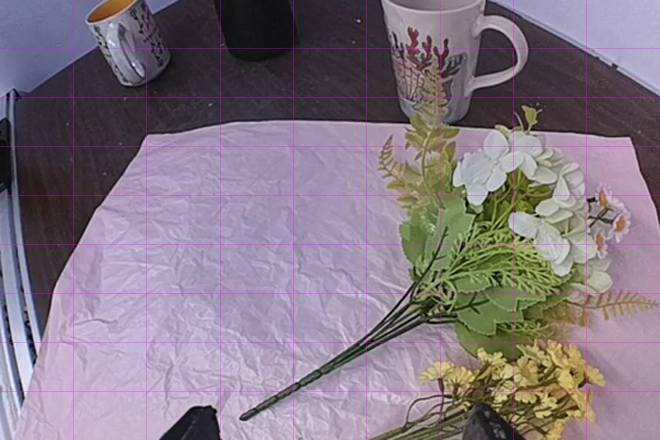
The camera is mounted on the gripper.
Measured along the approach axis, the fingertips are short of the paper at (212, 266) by 24.4 cm.
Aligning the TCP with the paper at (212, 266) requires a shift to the left.
